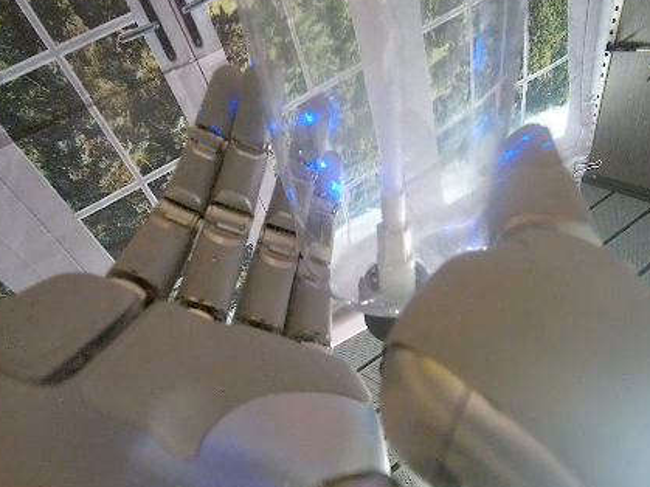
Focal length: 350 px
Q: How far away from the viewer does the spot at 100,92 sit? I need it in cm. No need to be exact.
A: 50 cm
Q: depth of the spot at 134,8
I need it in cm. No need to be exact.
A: 47 cm
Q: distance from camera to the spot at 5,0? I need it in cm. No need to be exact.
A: 41 cm
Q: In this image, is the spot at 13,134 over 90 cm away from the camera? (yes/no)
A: No
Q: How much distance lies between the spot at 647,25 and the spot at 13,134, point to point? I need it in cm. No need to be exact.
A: 230 cm
